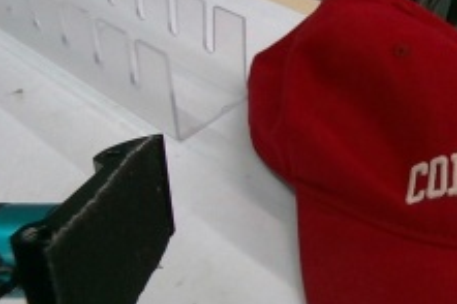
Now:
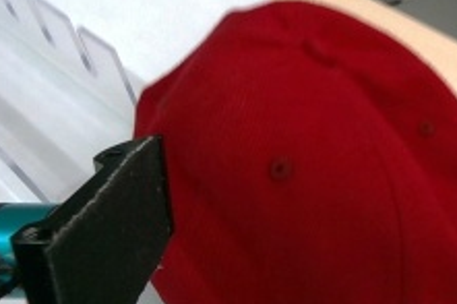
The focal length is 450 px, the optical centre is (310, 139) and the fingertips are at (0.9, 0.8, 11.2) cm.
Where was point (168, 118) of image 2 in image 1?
[311, 36]
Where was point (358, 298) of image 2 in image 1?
out of view
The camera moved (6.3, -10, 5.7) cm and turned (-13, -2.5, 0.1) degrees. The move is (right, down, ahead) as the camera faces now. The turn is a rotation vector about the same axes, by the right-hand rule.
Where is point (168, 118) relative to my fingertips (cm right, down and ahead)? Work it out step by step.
Match in image 1: (311, 36)
Lens distortion: small
Corrected for the turn = (311, 36) rotated by (13, 2.5, -0.1) degrees = (331, -80)
Parallax in y = -80 − 118 = -198 px
Pixels from centre = -80 − 139 = -219 px
Depth = (focal length × move down − pixels from centre × move ahead) / parallax = (450 × (-10) − (-219) × 5.7) / (-198) = (-4500 − (-1248.3)) / (-198) = -3251.7 / (-198) = 16.4 cm
Right of the camera = (x − centre x) × depth / focal length = (168 − 310) × 16.4 / 450 = -5.2 cm
Down from the camera = (y − centre y) × depth / focal length = (118 − 139) × 16.4 / 450 = -0.8 cm
From the fingertips = (right, down, depth) − fingertips = (-5.2, -0.8, 16.4) − (0.9, 0.8, 11.2) = (-6.1, -1.6, 5.2) cm
Between the fingers? no
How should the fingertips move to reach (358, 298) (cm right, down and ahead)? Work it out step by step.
Match in image 1: out of view, so can't triangulate
Depth by eye ≈ 14.5 cm
Right of the camera = (x − centre x) × depth / focal length = (358 − 310) × 14.5 / 450 = 1.5 cm
Down from the camera = (y − centre y) × depth / focal length = (298 − 139) × 14.5 / 450 = 5.1 cm
From the fingertips = (right, down, depth) − fingertips = (1.5, 5.1, 14.5) − (0.9, 0.8, 11.2) = (0.6, 4.3, 3.3) cm
Between the fingers? no
